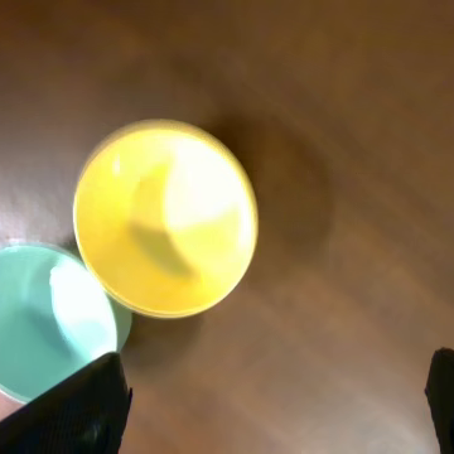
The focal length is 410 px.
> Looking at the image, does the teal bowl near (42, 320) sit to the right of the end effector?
no
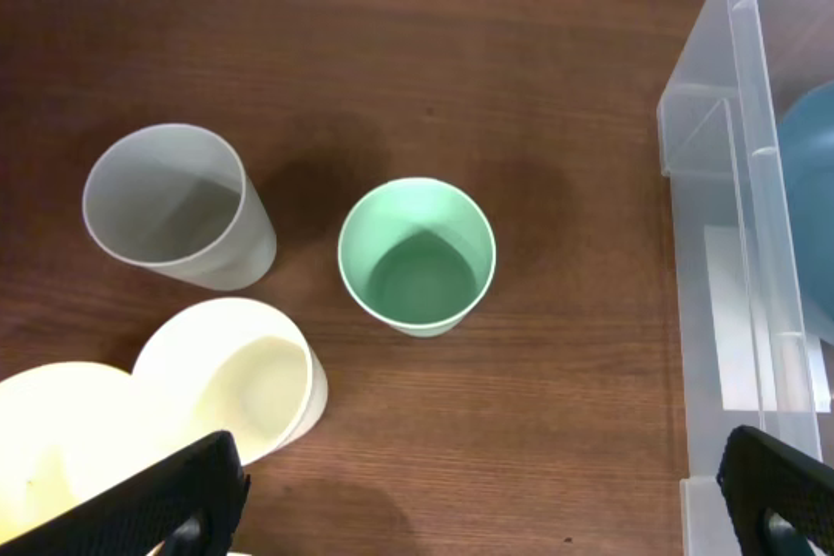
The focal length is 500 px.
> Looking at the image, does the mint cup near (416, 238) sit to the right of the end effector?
no
